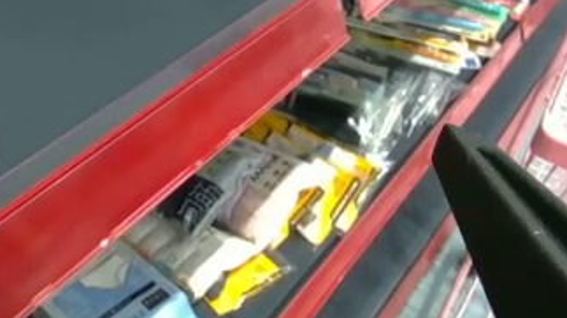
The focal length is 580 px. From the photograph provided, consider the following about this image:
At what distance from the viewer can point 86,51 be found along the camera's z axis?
0.815ft

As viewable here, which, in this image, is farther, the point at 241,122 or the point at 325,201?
the point at 325,201

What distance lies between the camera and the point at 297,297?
2.142ft

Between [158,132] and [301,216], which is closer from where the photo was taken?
[158,132]

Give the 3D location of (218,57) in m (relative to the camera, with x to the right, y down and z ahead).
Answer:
(-0.030, -0.047, 0.265)

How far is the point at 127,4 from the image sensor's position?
0.28 meters

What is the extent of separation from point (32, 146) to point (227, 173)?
453 millimetres

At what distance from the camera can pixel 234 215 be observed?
659 millimetres

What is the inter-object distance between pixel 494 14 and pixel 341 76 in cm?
39.0

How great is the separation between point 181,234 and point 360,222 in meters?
0.23

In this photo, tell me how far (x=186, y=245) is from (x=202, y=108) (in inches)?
15.30

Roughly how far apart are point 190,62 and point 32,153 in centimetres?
8.5

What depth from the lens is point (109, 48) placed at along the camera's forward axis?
252 millimetres

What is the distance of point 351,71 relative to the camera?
0.88 meters

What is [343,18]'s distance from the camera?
345 millimetres

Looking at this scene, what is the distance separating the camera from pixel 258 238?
655 mm

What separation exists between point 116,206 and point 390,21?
2.877ft

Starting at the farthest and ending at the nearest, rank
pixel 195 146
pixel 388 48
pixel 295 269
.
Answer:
pixel 388 48, pixel 295 269, pixel 195 146

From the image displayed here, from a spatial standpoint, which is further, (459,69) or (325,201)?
(459,69)

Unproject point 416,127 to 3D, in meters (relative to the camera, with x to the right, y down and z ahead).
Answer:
(0.179, -0.044, 0.847)

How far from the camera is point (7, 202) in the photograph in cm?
18.5

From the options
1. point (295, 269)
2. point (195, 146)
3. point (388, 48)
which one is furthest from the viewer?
point (388, 48)

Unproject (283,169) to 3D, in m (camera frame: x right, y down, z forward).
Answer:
(-0.002, 0.012, 0.685)
